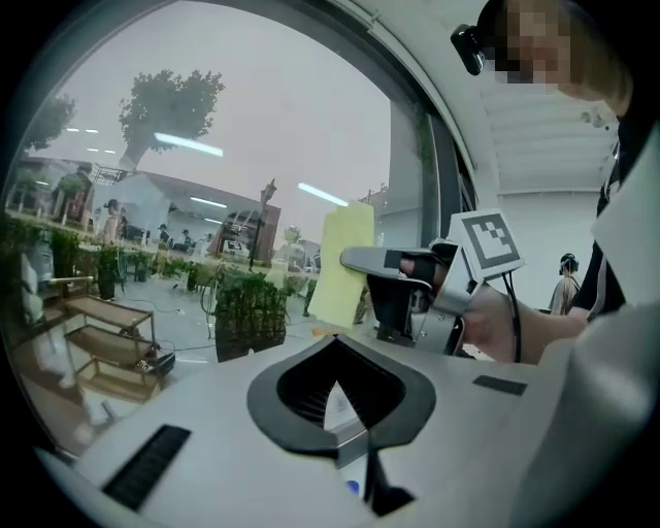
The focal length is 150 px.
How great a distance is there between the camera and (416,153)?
35.50 inches

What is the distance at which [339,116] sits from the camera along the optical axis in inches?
23.08

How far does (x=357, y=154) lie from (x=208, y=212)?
68.0 cm

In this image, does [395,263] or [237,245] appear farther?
[237,245]

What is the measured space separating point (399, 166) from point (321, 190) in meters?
0.599

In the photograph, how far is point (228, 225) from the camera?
41.9 cm

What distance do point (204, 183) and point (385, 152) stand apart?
2.912 feet

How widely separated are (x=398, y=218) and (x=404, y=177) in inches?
11.34

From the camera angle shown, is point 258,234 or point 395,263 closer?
point 395,263

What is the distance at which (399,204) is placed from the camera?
32.86 inches

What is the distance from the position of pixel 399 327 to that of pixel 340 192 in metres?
0.612

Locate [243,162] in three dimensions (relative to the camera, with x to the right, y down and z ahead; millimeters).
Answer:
(-286, -323, 420)

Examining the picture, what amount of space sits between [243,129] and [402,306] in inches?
26.29

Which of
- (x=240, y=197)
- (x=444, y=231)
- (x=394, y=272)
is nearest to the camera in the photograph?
(x=394, y=272)

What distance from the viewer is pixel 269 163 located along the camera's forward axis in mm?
465

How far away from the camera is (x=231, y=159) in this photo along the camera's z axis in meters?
0.398

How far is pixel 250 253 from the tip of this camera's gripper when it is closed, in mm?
438

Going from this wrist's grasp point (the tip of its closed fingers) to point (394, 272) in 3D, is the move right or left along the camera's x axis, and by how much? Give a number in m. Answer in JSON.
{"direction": "right", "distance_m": 0.050}

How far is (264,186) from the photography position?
469mm

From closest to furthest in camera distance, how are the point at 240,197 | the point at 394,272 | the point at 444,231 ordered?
the point at 394,272 < the point at 240,197 < the point at 444,231

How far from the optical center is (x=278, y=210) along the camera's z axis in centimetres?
50.2

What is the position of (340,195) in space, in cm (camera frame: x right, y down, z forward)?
(4.2, -28.3, 64.0)

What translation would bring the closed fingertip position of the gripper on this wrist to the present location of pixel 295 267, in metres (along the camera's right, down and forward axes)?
(-0.133, -0.030, 0.425)

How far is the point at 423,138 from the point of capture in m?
0.879

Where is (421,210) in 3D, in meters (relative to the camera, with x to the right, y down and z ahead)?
(0.560, -0.312, 0.865)
